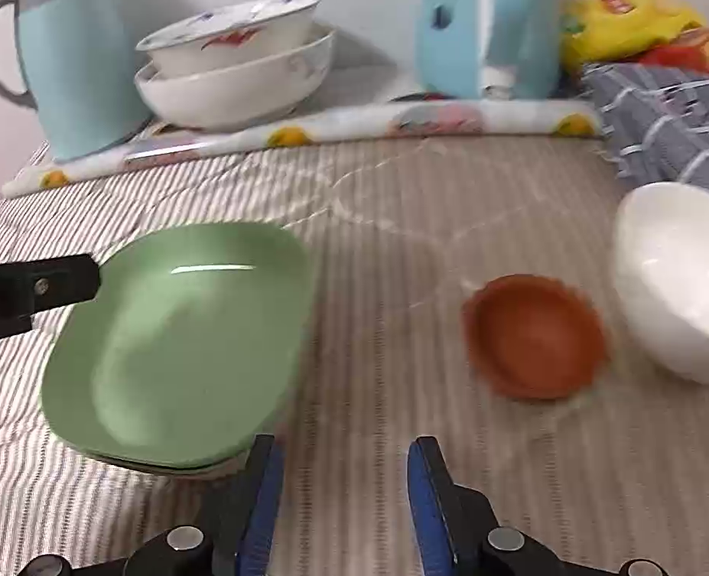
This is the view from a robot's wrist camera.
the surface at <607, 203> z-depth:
31.5 cm
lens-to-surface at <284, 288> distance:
25.1 cm
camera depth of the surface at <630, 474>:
18.4 cm
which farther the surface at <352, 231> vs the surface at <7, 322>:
the surface at <352, 231>
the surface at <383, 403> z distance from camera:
22.5 cm
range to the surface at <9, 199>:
42.1 cm
